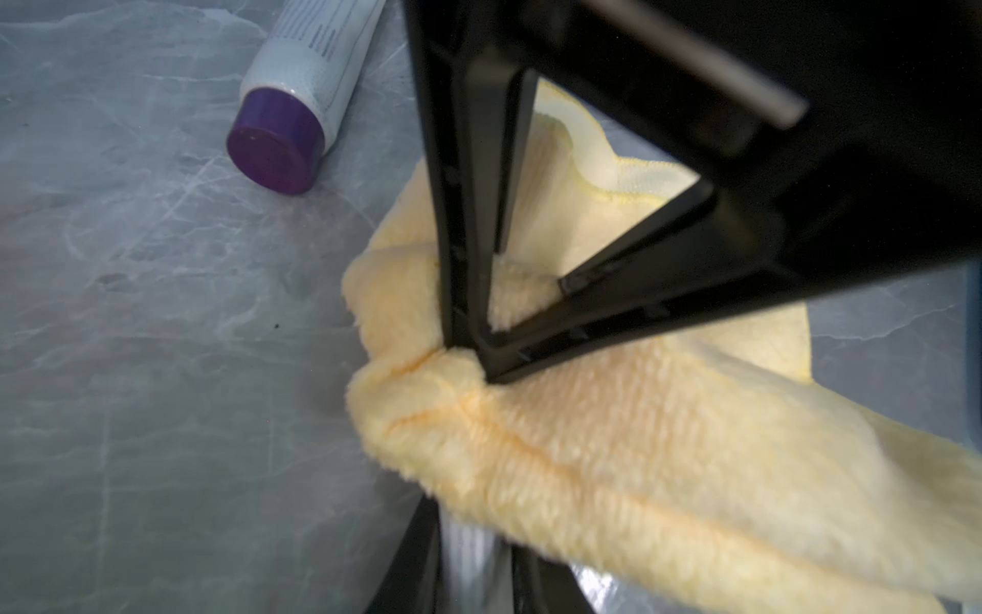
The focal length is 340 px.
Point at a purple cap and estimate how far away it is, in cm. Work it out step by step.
Location: (274, 144)
Endpoints: (260, 184), (296, 98)
Apparent size = √((296 - 260)² + (184 - 98)²) = 93 px
Actual size ≈ 3.1 cm
Distance = focal length × actual size / apparent size = 340 × 3.1 / 93 = 11.3 cm
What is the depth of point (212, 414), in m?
0.094
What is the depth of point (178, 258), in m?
0.109
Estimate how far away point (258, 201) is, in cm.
12.1
